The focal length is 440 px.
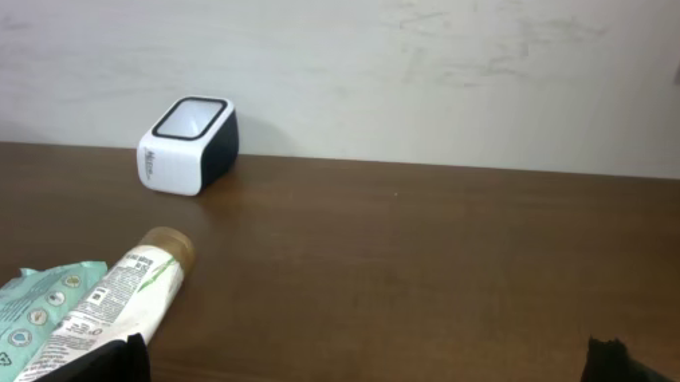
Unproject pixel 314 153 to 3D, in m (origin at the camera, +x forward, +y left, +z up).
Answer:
(0.640, 0.036, 0.054)

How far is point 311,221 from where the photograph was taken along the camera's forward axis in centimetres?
47.9

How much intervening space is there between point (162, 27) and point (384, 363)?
0.517 meters

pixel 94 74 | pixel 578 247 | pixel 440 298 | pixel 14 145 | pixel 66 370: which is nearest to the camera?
pixel 66 370

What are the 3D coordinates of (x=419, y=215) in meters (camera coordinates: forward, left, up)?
(0.494, -0.091, -0.028)

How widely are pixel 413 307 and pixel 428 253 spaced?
0.269 feet

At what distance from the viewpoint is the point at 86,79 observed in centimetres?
63.9

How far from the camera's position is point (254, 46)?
583 mm

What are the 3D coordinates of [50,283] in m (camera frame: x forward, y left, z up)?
(0.317, 0.210, -0.067)

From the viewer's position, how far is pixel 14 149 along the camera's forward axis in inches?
26.41

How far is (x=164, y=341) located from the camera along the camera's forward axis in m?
0.325

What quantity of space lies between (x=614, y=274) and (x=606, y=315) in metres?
0.065

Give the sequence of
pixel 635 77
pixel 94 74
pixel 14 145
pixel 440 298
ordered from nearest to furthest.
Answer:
pixel 440 298, pixel 635 77, pixel 94 74, pixel 14 145

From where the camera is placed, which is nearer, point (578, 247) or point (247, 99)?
point (578, 247)

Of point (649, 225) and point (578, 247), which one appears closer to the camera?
point (578, 247)

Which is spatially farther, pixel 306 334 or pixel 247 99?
pixel 247 99

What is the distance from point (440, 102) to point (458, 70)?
0.046 m

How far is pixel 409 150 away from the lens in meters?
0.616

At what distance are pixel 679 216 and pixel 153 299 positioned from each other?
0.563 meters

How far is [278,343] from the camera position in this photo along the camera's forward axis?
0.322m

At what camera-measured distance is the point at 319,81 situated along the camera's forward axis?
1.938 ft

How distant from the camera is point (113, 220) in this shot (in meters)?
0.484

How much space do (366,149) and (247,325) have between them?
34.7cm
